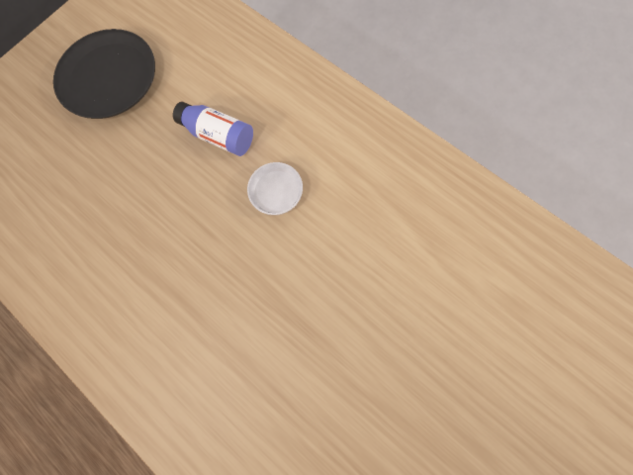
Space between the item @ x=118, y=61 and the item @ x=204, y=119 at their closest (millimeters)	67
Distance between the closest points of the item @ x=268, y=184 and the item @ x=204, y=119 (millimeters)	33
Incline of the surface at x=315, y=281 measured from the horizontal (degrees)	0
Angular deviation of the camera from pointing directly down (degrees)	14
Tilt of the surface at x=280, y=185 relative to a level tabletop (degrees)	0
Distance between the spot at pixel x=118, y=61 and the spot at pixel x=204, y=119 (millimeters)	204
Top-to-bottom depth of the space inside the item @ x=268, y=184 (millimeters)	13
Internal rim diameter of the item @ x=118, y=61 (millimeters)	146
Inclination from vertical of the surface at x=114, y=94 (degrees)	90
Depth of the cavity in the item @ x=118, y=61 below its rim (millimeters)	12
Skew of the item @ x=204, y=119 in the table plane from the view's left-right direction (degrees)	26
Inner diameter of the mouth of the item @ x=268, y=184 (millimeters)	67
